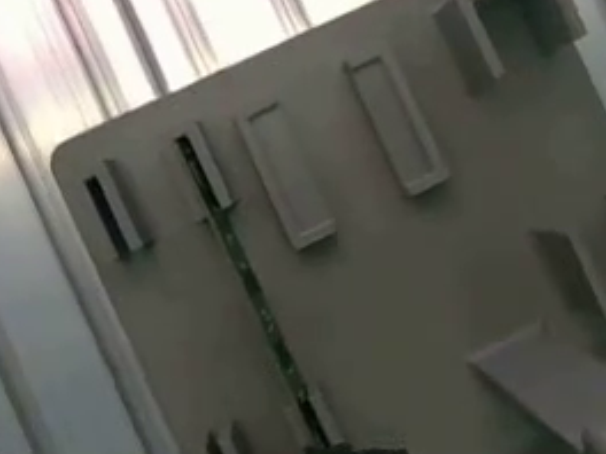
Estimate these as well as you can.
<question>is the camera less than 30 inches away from pixel (510, 1)
Answer yes or no.</question>
<answer>Yes.</answer>
<question>How far back from the lens is pixel (104, 141)?</question>
<answer>Roughly 13.8 inches.</answer>
<question>does pixel (60, 30) exceed 30 inches in distance from the camera
Answer yes or no.</question>
<answer>No.</answer>
<question>How far back from the lens is pixel (138, 283)?</question>
<answer>Roughly 13.9 inches.</answer>
